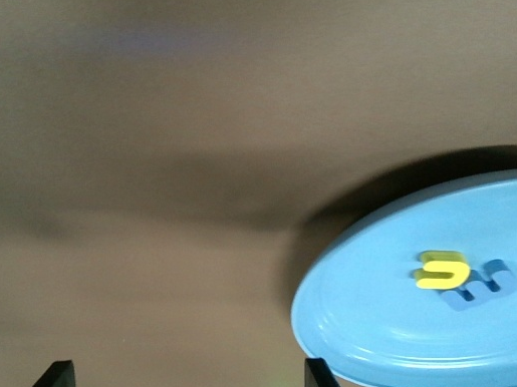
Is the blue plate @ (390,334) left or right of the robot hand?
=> right
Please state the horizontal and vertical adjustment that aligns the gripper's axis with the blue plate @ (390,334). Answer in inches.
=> right 5.0 inches, down 1.0 inches
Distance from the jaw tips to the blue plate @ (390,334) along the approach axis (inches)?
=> about 3.7 inches
